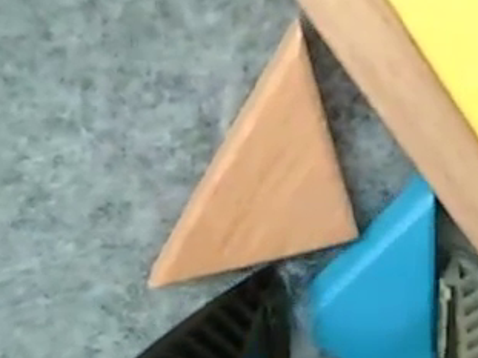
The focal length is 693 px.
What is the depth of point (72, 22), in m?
0.098
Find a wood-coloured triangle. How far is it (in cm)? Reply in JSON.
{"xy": [267, 189], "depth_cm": 10.1}
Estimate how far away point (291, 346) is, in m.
0.126
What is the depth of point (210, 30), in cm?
9.9
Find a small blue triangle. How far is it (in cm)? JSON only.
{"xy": [376, 303], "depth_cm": 11.1}
